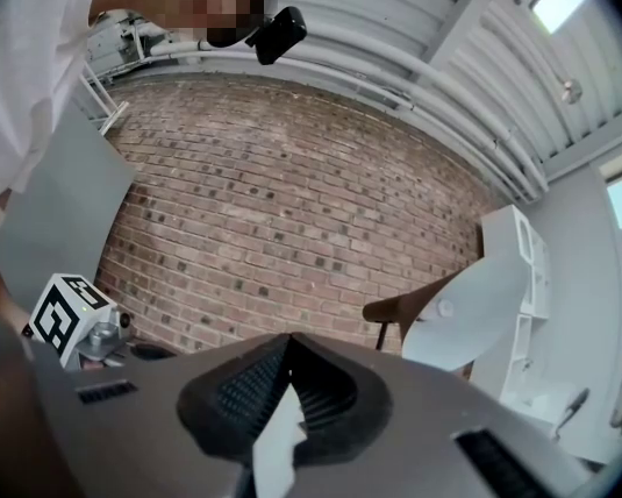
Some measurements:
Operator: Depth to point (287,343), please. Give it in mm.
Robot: It's about 106 millimeters away.
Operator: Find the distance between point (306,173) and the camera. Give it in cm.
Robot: 82.0 centimeters from the camera.
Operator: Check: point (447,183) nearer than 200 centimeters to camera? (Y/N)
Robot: Y
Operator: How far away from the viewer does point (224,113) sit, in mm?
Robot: About 805 millimeters from the camera.
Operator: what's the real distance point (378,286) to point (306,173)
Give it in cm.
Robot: About 63.6 centimeters, straight-line.
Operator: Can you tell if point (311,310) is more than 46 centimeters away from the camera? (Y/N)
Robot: Y
